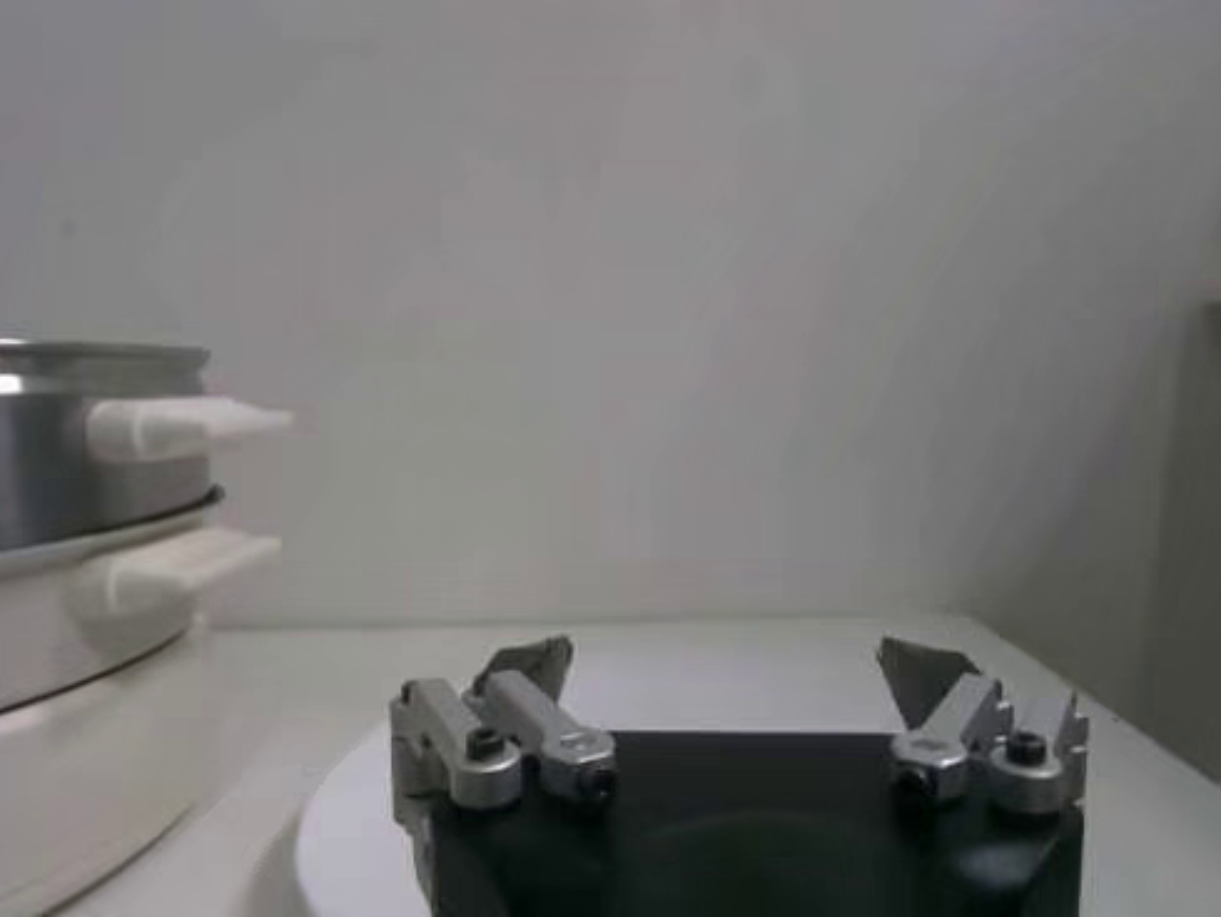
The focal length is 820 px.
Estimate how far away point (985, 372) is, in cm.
70.5
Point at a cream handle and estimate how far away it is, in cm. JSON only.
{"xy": [140, 427], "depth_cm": 30.8}
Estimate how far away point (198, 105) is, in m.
0.62
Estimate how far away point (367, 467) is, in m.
0.66
